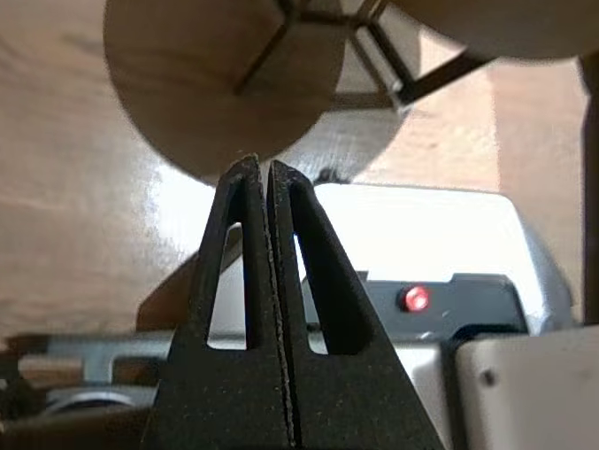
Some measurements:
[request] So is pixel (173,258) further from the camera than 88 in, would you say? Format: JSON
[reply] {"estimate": false}
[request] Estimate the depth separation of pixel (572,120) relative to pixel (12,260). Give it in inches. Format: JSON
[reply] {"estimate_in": 13.9}
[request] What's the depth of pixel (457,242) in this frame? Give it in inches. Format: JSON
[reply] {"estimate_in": 28.1}
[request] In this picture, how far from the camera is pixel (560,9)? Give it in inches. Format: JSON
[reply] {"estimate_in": 16.7}
